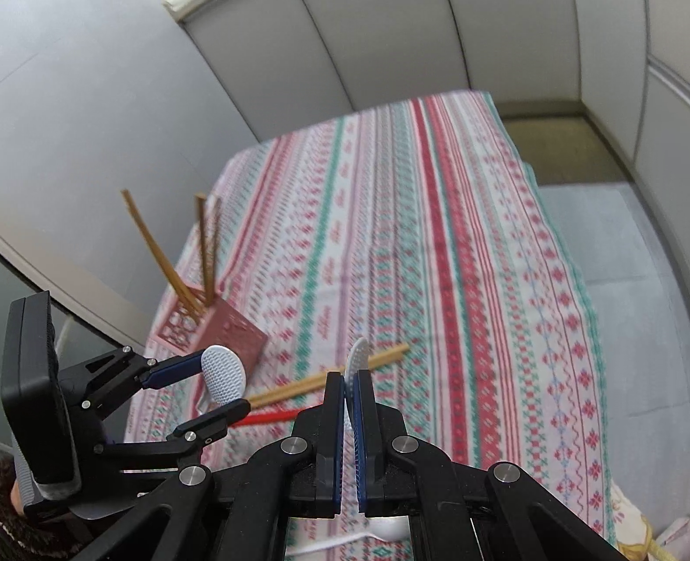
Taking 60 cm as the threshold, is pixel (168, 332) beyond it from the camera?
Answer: Nope
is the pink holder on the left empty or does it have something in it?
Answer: has sticks in it
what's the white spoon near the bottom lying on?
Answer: The white spoon is lying on the patterned cloth.
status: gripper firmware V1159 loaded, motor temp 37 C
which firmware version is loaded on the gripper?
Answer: The gripper has firmware V1159 loaded.
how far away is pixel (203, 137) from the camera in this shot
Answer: ~76.9 cm
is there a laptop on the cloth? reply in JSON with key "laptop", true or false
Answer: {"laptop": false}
